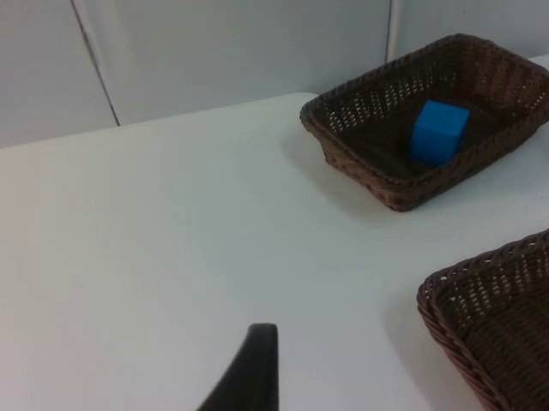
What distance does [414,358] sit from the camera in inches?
18.72

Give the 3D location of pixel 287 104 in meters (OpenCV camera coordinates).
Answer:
(0.015, -0.160, 0.760)

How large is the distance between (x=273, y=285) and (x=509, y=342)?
8.83 inches

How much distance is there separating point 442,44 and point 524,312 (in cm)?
38.2

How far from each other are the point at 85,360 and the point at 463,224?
412mm

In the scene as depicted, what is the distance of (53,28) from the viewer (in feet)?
2.07

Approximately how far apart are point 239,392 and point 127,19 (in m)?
0.65

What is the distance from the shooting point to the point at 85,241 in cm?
60.3

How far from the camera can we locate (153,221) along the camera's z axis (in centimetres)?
61.8

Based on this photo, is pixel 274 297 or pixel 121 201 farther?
pixel 121 201

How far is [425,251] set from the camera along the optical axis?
55.7 centimetres

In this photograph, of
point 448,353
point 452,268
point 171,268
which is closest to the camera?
point 448,353

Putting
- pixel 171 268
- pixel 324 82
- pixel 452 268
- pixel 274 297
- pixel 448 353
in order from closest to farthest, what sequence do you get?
1. pixel 448 353
2. pixel 452 268
3. pixel 274 297
4. pixel 171 268
5. pixel 324 82

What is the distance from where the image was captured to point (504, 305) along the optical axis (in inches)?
19.29

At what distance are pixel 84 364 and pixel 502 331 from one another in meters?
0.38

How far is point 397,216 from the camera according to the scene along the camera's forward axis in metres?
0.59

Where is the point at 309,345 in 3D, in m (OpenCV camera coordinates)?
(0.029, 0.121, 0.491)

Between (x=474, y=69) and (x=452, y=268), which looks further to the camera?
(x=474, y=69)

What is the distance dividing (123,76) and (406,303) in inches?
18.12

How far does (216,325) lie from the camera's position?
51.3 cm

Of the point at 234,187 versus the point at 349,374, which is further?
the point at 234,187

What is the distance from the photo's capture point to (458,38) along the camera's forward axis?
709 millimetres

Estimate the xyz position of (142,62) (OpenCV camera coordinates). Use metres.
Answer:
(-0.175, -0.200, 0.687)
